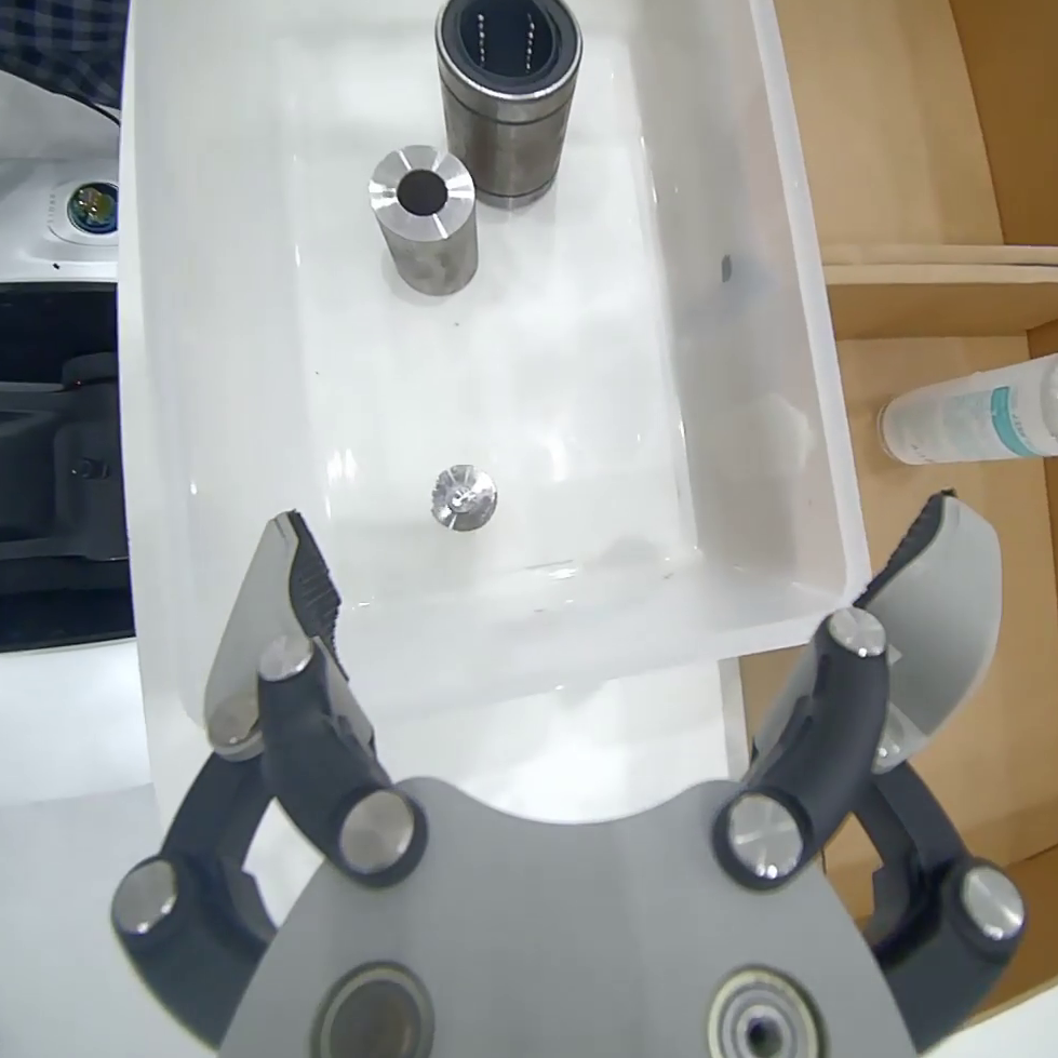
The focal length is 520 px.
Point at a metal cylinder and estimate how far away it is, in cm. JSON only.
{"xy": [508, 41], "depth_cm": 18.4}
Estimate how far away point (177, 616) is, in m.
0.13
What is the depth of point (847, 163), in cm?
26.9
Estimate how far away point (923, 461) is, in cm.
25.4
